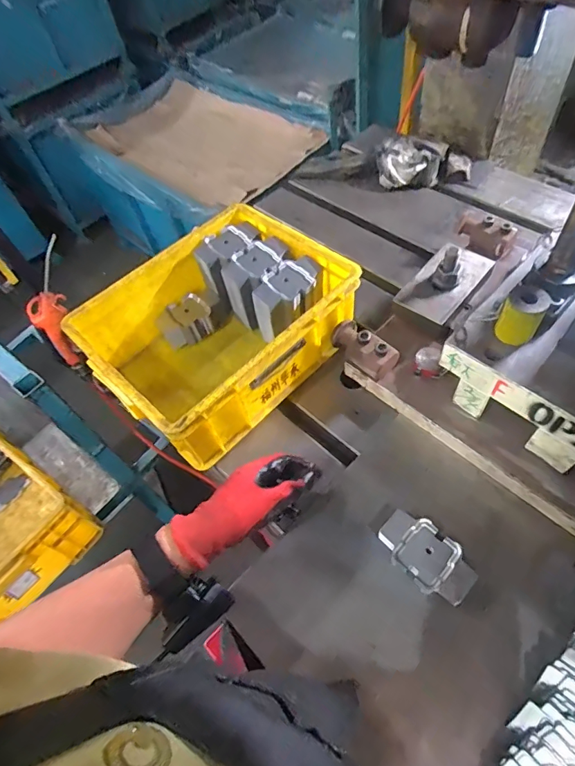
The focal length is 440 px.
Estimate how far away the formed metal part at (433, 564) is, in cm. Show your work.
Edges: (384, 522), (469, 592)
Physical size: about 12.1 cm
Apparent size = sqrt((469 - 384)^2 + (592 - 522)^2) = 110 px
Distance = focal length * physical size / apparent size = 440 * 12.1 / 110 = 48.4 cm
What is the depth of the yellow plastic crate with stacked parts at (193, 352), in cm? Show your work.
Edges: (130, 413), (314, 240)
Physical size: about 37.4 cm
Apparent size = sqrt((314 - 130)^2 + (413 - 240)^2) = 253 px
Distance = focal length * physical size / apparent size = 440 * 37.4 / 253 = 65.0 cm
